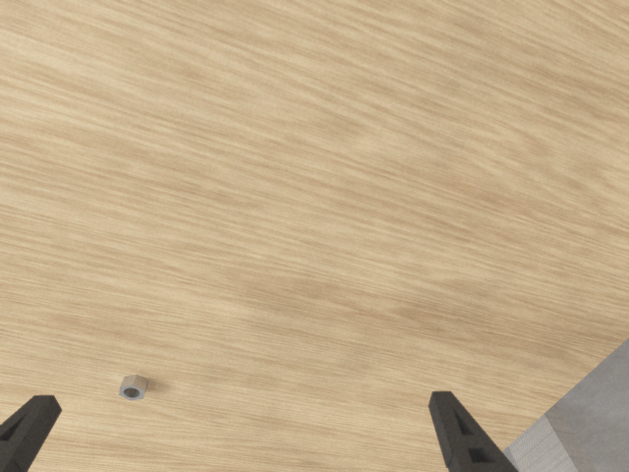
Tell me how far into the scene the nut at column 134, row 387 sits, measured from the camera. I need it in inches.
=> Approximately 8.2in
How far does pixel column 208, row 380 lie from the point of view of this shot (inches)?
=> Approximately 8.6in
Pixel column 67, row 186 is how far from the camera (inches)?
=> Approximately 6.0in
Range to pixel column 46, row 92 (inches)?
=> Approximately 5.2in
